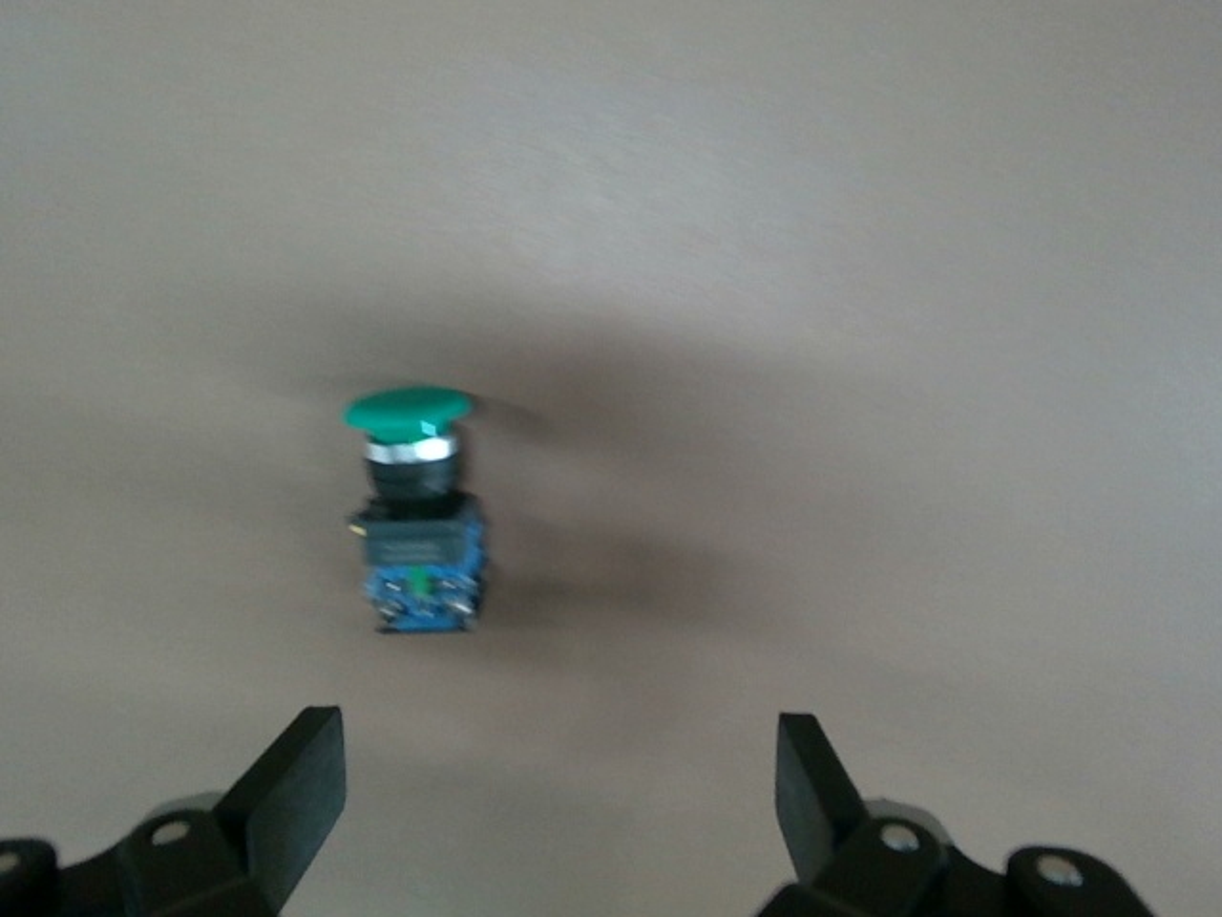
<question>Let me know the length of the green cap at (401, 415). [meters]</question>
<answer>0.038 meters.</answer>
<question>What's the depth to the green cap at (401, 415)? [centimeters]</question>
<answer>22.3 centimeters.</answer>
